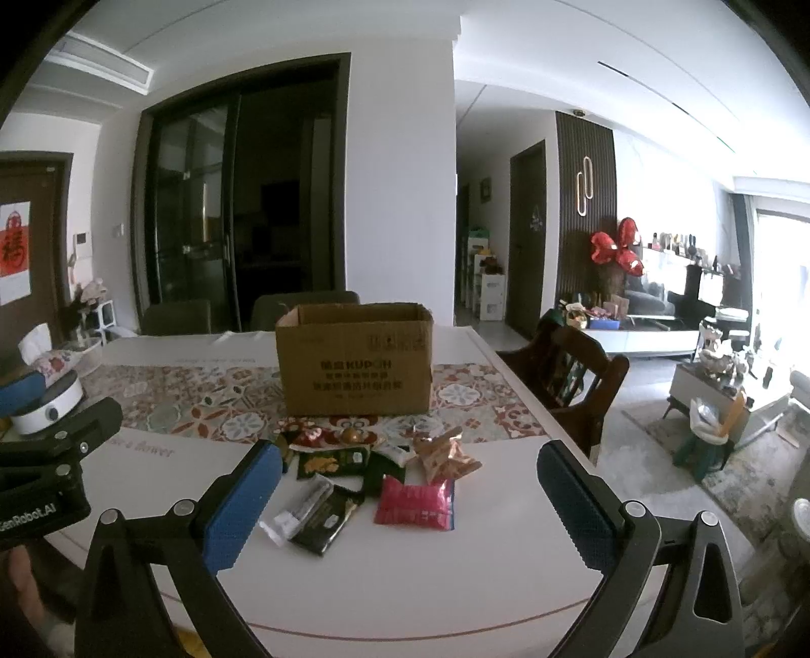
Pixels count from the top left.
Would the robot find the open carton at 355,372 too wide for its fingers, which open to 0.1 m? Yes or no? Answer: yes
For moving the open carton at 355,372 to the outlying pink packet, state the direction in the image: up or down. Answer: down
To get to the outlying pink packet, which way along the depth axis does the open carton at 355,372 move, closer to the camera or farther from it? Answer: closer
